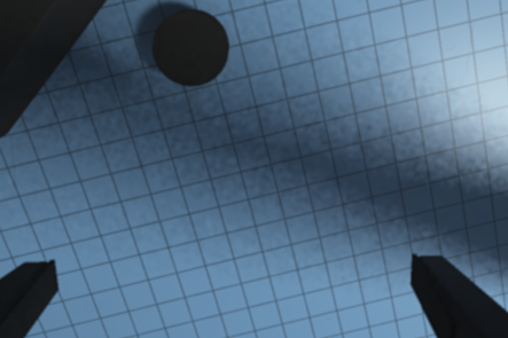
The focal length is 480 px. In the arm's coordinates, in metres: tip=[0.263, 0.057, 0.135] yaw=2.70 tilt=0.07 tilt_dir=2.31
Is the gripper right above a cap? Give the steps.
Cap: at (190, 47)
Spot straight below the gripper: (235, 135)
Error right in the image ≈ -0.018 m
Error up in the image ≈ 0.045 m
Image right, in the arm's axes = (cos(yaw), sin(yaw)) = (cos(2.70), sin(2.70)) = (-0.904, 0.427)
Image up, in the arm's axes = (-sin(yaw), cos(yaw)) = (-0.427, -0.904)
Move = error right × image right + error up × image up = -0.018 × (-0.904, 0.427) + 0.045 × (-0.427, -0.904) = (-0.003, -0.048) m
New position = tip + move = (0.263, 0.057) + (-0.003, -0.048) = (0.260, 0.009) m
Distance to move = √((-0.003)² + (-0.048)²) = 0.048 m
Lined up (within 0.02 m)? 0.048 ≥ 0.02, so no
